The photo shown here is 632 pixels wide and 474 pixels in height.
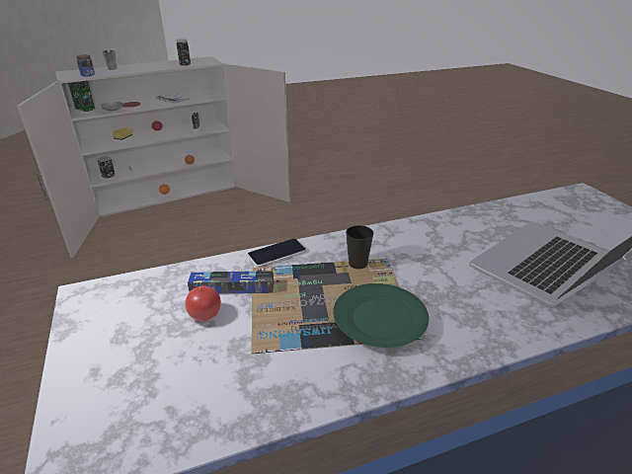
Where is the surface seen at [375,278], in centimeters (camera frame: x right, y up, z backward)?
(14.9, -10.5, -113.6)

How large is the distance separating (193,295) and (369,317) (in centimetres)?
39.0

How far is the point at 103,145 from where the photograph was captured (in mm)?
2566

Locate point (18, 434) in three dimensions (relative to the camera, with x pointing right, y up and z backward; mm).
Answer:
(-963, -638, -1470)

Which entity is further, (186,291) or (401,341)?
(186,291)

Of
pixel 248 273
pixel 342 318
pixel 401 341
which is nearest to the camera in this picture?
pixel 401 341

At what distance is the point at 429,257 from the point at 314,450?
2.340 ft

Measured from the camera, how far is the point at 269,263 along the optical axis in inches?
46.70

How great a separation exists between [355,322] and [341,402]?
0.684ft

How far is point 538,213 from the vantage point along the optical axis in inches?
55.87

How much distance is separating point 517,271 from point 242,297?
689mm

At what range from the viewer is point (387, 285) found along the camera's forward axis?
108.2cm

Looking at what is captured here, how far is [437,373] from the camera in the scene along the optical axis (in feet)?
2.898

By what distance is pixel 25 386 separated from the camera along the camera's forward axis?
1.630m

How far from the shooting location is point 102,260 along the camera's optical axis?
2.299 meters

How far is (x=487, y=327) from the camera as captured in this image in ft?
3.254

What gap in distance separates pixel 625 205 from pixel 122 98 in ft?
8.320

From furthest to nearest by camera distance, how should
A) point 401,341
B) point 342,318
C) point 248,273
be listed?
point 248,273
point 342,318
point 401,341

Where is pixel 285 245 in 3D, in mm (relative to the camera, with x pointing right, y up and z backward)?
(-83, -23, -1253)

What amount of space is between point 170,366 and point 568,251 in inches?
41.00

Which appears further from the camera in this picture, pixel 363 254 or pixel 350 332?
pixel 363 254

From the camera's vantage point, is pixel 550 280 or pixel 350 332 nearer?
pixel 350 332

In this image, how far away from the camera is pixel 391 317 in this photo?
1.010 meters
